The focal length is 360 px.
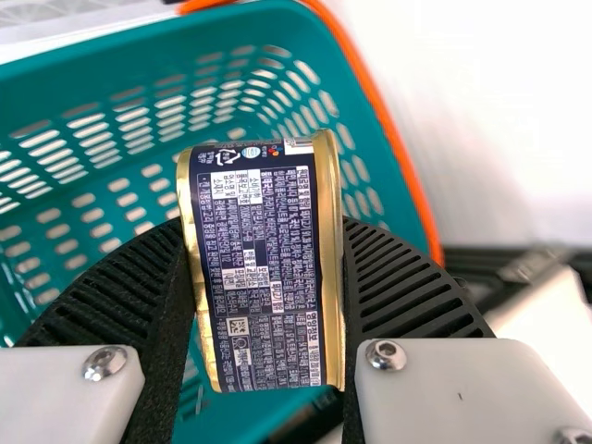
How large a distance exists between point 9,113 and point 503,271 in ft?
1.324

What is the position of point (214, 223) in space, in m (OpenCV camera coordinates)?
(-0.025, 0.002, 0.110)

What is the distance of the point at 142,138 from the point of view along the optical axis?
0.344 m

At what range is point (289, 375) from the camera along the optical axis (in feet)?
0.408

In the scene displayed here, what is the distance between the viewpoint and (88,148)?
307 mm

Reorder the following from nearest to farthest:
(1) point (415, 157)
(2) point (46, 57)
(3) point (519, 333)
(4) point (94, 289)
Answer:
(4) point (94, 289), (2) point (46, 57), (3) point (519, 333), (1) point (415, 157)

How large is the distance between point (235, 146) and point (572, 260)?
346mm

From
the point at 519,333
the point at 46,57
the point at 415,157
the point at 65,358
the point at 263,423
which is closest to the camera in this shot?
the point at 65,358

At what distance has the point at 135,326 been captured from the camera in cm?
8.3

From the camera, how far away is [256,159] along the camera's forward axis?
0.352 ft

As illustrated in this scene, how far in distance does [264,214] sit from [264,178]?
0.011m

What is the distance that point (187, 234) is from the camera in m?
0.111

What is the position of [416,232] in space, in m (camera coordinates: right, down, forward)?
(0.104, 0.014, 0.312)

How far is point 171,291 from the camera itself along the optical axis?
0.309 feet

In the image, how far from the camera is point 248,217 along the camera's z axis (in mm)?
110

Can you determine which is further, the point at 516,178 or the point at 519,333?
the point at 516,178

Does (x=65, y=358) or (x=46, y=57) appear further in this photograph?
(x=46, y=57)

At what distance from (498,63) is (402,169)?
14.9cm

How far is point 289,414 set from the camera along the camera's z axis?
0.231 metres

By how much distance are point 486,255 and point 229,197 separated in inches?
15.19

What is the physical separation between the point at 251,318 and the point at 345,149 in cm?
25.3

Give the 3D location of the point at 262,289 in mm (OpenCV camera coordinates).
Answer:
(-11, 23, 116)

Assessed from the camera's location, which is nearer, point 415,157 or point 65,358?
point 65,358
